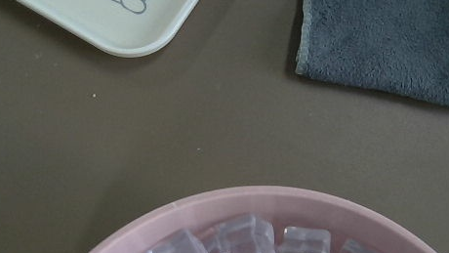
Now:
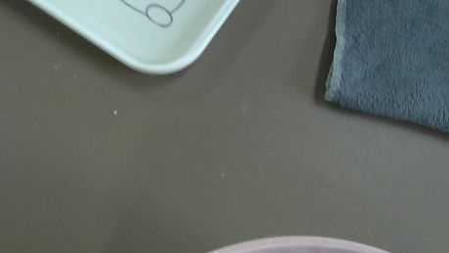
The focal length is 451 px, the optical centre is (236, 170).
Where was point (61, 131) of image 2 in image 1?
[44, 116]
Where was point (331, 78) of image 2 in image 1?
[299, 52]
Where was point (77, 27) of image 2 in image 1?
[55, 18]
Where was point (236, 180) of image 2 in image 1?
[212, 154]
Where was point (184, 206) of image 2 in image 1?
[163, 181]
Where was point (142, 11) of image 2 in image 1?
[117, 0]
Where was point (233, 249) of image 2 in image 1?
[190, 199]
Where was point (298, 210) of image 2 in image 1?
[273, 180]
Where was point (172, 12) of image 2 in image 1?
out of view
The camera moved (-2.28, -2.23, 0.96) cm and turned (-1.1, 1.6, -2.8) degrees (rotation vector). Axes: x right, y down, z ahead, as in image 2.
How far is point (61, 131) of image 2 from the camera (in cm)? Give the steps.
Match in image 1: (44, 116)
Lens distortion: small
Corrected for the turn = (44, 116) rotated by (1.1, -1.6, 2.8) degrees = (32, 97)
Shift in y = 97 - 131 = -34 px
Pixels from centre = 97 - 170 = -73 px
Depth = (focal length * move down - pixels from centre * move ahead) / shift = (451 * (-2.23) - (-73) * 0.96) / (-34) = (-1005.73 - (-70.08)) / (-34) = -935.65 / (-34) = 27.5 cm
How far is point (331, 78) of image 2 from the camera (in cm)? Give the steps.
Match in image 1: (299, 52)
Lens distortion: small
Corrected for the turn = (299, 52) rotated by (1.1, -1.6, 2.8) degrees = (292, 46)
Shift in x = 292 - 331 = -39 px
Pixels from centre = 292 - 236 = 56 px
Depth = (focal length * move right - pixels from centre * move ahead) / shift = (451 * (-2.28) - 56 * 0.96) / (-39) = (-1028.28 - 53.76) / (-39) = -1082.04 / (-39) = 27.7 cm
